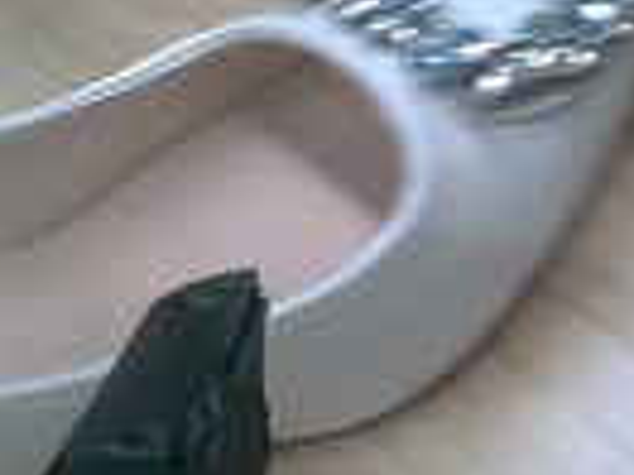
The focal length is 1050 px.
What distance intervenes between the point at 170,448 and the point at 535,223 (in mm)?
102

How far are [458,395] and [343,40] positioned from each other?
0.200ft

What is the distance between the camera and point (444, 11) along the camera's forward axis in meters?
0.161

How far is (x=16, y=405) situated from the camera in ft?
0.554

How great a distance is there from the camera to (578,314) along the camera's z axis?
6.83 inches

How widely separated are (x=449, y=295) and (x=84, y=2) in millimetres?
145

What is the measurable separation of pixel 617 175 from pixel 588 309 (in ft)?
0.090

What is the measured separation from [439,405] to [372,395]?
0.041ft

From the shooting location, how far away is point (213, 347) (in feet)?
0.276

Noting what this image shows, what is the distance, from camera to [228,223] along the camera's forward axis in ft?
0.663

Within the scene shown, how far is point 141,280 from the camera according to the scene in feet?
0.664

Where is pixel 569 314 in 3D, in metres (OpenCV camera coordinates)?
(0.043, 0.013, 0.174)

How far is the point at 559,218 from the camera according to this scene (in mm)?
166

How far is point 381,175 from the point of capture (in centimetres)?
19.1

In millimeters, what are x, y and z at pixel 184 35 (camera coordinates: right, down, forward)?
(-29, -45, 243)

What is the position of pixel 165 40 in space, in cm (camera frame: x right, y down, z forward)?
(-3.4, -4.5, 24.5)

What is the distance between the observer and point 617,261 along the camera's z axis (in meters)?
0.176

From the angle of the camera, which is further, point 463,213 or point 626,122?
point 626,122
